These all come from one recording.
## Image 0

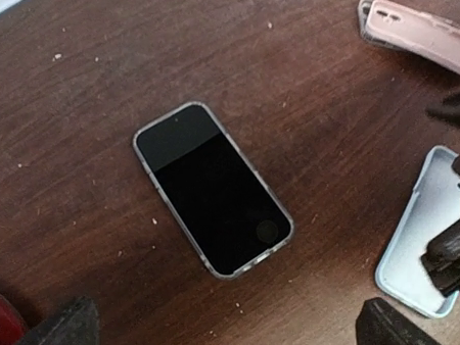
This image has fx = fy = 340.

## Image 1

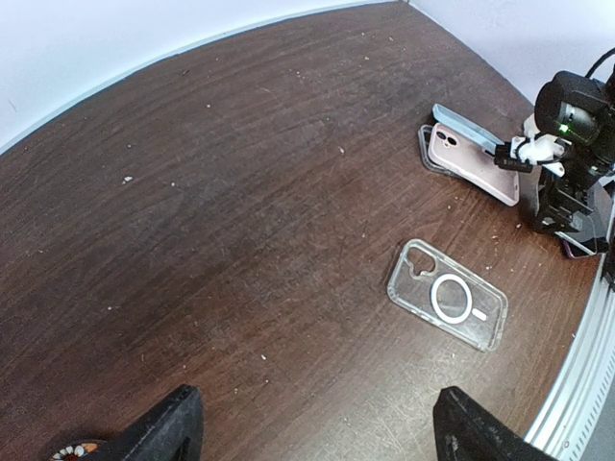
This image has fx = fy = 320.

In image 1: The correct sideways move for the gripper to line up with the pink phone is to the right.
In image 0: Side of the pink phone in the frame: right.
